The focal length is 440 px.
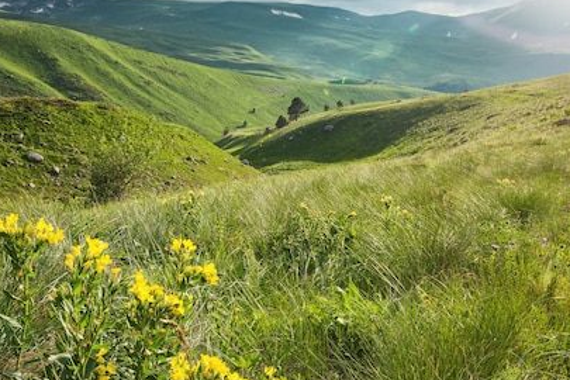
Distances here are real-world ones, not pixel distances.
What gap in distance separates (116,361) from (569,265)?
544 centimetres

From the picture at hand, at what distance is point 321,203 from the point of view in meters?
7.77

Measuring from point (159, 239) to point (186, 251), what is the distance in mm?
3728

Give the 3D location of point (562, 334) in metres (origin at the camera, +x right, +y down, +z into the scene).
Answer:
(2.13, 1.11, 3.79)

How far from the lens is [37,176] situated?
2284 centimetres

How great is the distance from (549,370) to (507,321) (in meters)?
0.57

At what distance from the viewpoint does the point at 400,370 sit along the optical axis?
273cm

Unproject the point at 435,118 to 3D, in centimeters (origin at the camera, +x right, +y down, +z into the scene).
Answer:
(2369, -1149, 7348)

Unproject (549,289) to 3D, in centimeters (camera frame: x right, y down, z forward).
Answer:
(249, 93, 462)

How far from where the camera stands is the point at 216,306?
12.8 ft

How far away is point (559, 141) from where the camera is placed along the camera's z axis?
63.5ft

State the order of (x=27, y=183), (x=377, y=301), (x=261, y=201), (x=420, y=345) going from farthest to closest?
(x=27, y=183) > (x=261, y=201) > (x=377, y=301) > (x=420, y=345)

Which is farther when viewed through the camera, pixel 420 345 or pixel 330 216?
pixel 330 216

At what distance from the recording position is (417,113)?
263ft

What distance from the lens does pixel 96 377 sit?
2.14 metres

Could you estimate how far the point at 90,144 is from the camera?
92.8ft

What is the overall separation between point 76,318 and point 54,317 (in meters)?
0.14

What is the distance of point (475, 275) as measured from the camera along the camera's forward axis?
4.75 meters

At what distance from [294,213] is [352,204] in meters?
1.27

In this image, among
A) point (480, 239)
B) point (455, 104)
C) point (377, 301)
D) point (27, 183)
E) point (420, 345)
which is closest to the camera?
point (420, 345)

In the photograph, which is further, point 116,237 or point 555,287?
point 116,237

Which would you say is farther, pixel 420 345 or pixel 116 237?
pixel 116 237

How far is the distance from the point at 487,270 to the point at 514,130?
37.0 meters
